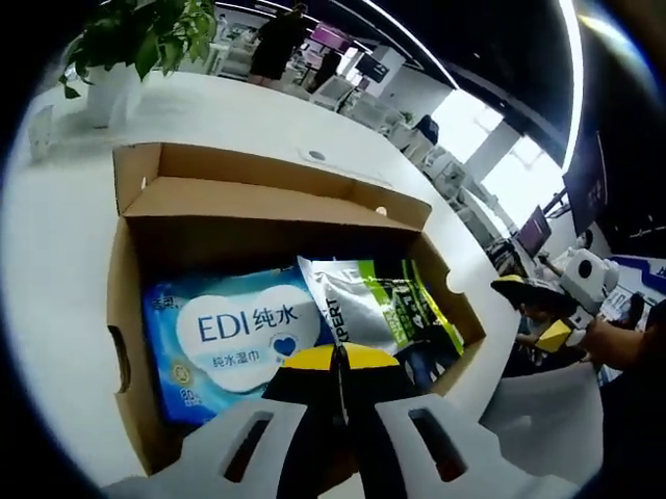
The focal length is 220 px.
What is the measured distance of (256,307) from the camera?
0.149 m

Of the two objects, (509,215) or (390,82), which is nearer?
(509,215)

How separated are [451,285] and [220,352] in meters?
0.428

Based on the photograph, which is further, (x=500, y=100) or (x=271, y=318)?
(x=500, y=100)

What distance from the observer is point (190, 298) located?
12.9 cm

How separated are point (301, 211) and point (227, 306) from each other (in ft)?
0.316

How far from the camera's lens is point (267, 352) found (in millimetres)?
133

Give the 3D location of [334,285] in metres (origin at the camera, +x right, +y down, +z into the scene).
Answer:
(-0.004, 0.024, 0.140)

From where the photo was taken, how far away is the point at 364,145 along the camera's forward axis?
29.56 inches

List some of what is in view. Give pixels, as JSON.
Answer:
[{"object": "potted plant", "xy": [135, 42]}, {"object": "white table", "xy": [52, 239]}, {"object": "open cardboard shoe box", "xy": [127, 312]}]

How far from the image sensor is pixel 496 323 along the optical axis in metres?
0.436

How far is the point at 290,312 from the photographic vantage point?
15.9 cm

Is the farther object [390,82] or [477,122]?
[390,82]

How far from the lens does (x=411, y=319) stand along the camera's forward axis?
0.509ft

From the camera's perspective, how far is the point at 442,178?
4484 mm

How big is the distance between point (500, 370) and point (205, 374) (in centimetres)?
50.7

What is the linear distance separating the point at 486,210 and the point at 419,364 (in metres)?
2.613

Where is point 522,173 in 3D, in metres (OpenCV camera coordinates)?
(4.015, -1.643, 3.395)
